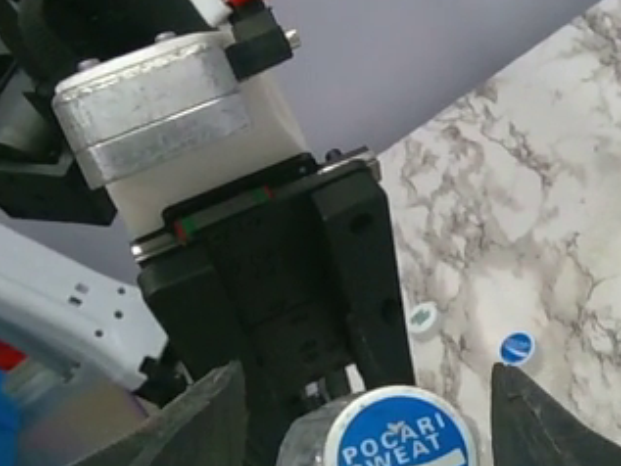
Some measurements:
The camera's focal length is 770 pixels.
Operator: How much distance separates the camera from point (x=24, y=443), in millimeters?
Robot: 885 mm.
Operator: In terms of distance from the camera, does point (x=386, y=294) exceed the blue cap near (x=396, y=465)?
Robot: yes
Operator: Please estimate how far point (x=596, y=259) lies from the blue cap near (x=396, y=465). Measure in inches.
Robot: It comes to 18 in.
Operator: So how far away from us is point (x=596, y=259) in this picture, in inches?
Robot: It's about 22 in away.
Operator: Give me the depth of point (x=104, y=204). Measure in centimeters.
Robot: I'd say 33 cm.
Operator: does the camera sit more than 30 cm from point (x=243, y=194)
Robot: no
